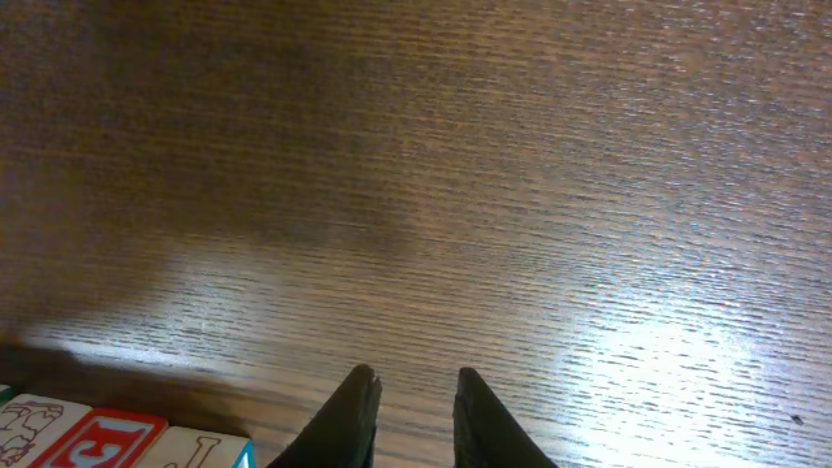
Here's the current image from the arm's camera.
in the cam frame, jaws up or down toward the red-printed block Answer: Down, toward the red-printed block.
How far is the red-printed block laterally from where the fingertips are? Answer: For the red-printed block: 10.4 centimetres left.
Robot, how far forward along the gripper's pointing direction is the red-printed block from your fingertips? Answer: About 2.6 centimetres, forward only.
